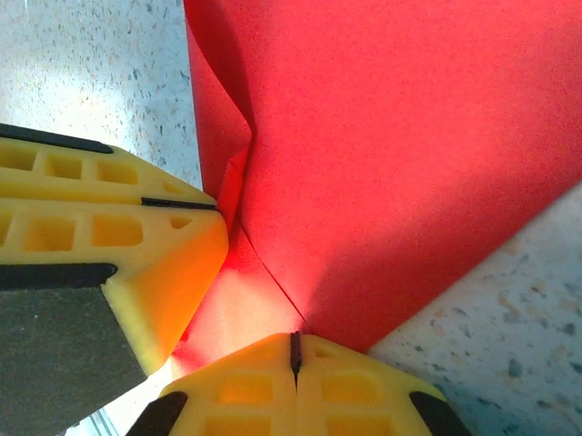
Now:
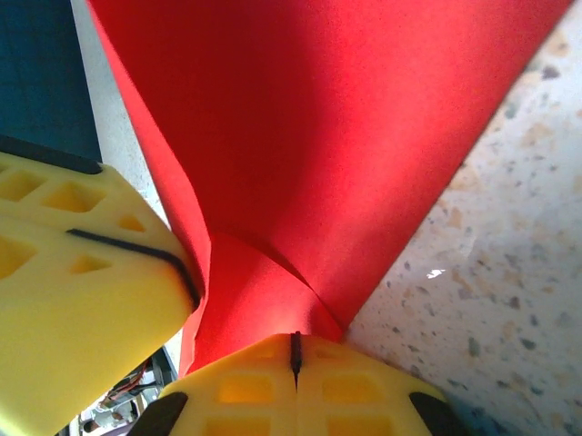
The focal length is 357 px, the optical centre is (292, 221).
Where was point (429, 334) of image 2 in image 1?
[461, 354]
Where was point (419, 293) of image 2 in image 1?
[454, 314]
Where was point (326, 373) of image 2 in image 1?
on the gripper
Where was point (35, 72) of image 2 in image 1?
out of view
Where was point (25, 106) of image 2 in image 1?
out of view
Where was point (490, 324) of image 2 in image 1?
[537, 348]
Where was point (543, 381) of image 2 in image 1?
out of view
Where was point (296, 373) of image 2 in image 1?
on the gripper
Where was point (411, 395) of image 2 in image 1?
on the gripper
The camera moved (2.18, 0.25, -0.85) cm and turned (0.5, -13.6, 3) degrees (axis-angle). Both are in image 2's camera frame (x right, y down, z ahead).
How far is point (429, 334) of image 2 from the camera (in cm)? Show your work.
Match in image 1: (461, 354)
Lens distortion: small
Corrected for the turn = (461, 354) rotated by (-0.5, 13.6, -3) degrees = (590, 367)
Shift in x = 590 - 429 = 161 px
Pixels from centre = 590 - 292 = 298 px
Depth = (focal length * move right - pixels from centre * move ahead) / shift = (357 * 2.18 - 298 * (-0.85)) / 161 = (778.26 - (-253.3)) / 161 = 1031.56 / 161 = 6.4 cm
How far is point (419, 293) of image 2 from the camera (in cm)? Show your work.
Match in image 1: (454, 314)
Lens distortion: small
Corrected for the turn = (454, 314) rotated by (-0.5, 13.6, -3) degrees = (577, 320)
Shift in x = 577 - 419 = 158 px
Pixels from centre = 577 - 292 = 285 px
Depth = (focal length * move right - pixels from centre * move ahead) / shift = (357 * 2.18 - 285 * (-0.85)) / 158 = (778.26 - (-242.25)) / 158 = 1020.51 / 158 = 6.5 cm
